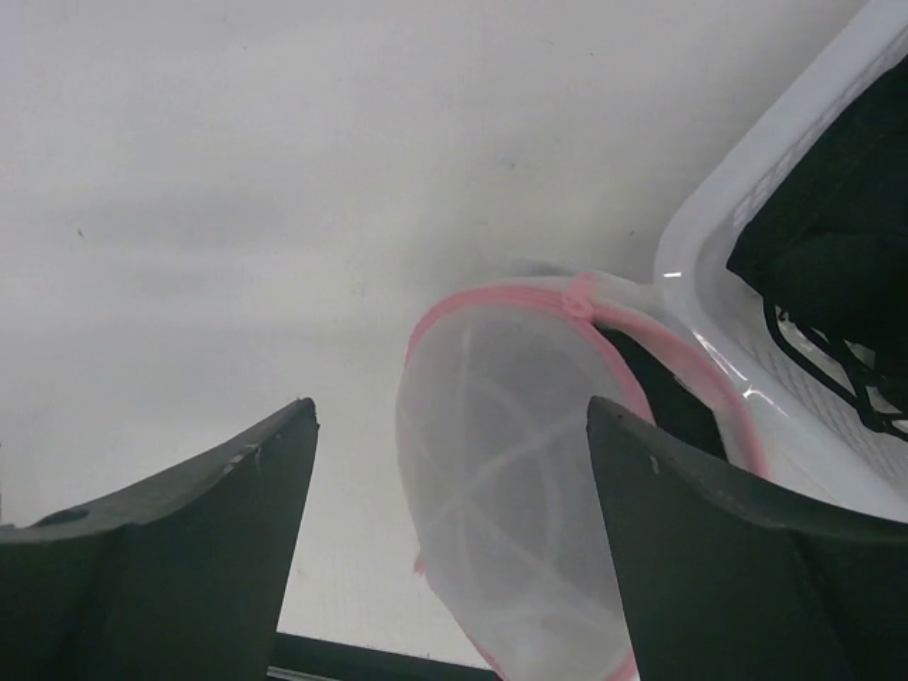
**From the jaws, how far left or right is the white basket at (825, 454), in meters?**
Maybe 0.129 m to the right.

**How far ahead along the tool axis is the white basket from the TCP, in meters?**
0.010 m or so.

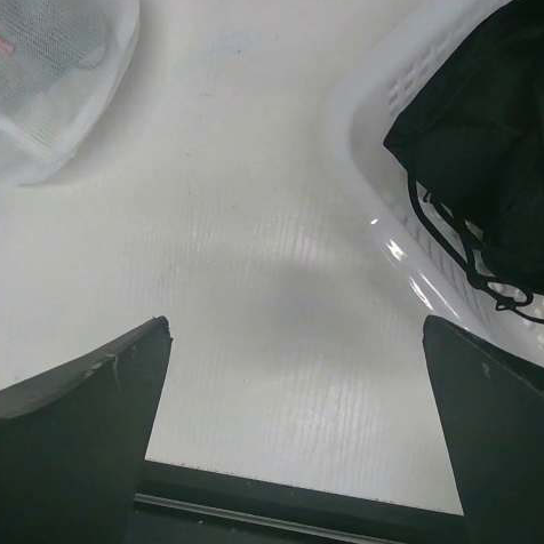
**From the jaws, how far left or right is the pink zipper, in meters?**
Maybe 0.155 m to the left.

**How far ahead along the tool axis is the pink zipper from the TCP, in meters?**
0.161 m or so.

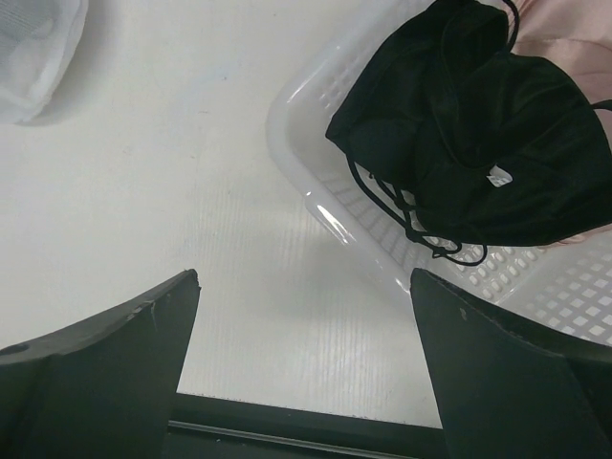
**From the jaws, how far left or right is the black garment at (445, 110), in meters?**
Maybe 0.088 m to the right.

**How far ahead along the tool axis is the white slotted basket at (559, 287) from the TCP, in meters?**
0.067 m or so.

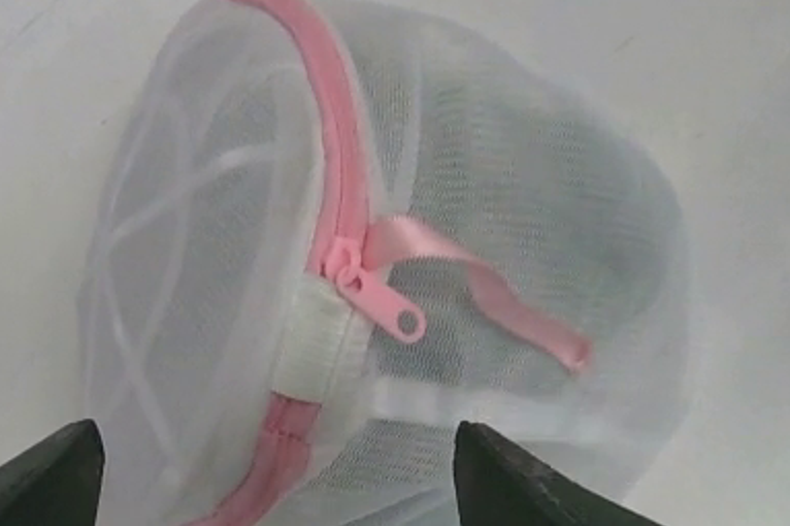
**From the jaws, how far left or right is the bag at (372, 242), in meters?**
Maybe 0.020 m to the right.

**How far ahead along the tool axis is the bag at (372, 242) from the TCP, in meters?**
0.043 m or so.

